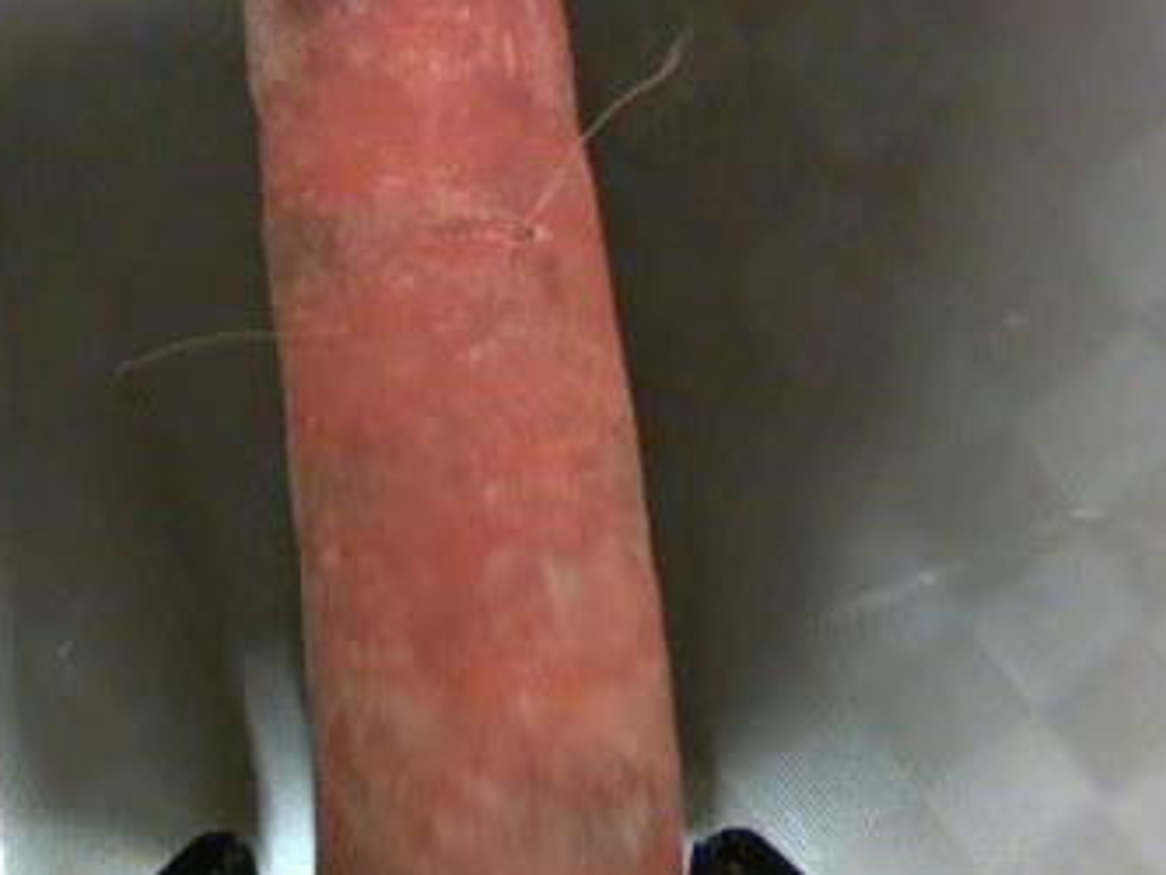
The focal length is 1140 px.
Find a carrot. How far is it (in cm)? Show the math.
Pixel: (495, 750)
Endpoints: (294, 498), (640, 470)
Size in the image = √((640 - 294)² + (498 - 470)²) = 347 px
Actual size ≈ 2.4 cm
Distance = focal length × actual size / size in the image = 1140 × 2.4 / 347 = 7.9 cm
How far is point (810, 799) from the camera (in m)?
0.103
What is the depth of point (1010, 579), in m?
0.098
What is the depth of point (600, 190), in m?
0.087
